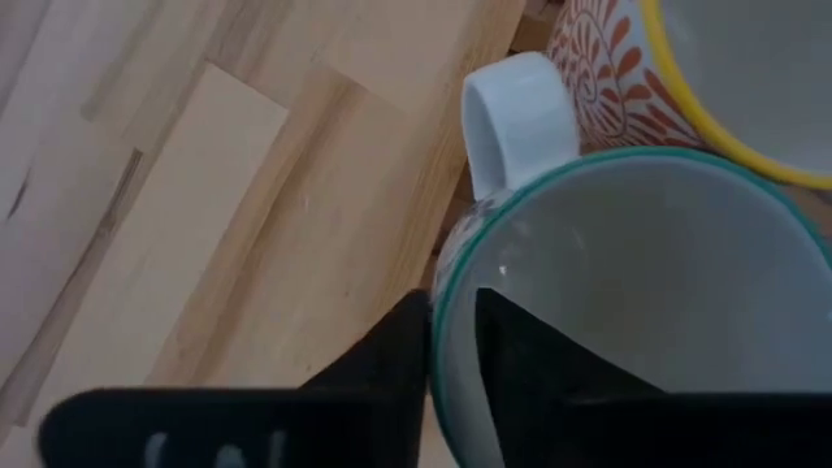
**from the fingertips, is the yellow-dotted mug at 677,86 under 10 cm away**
Yes.

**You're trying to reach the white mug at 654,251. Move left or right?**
right

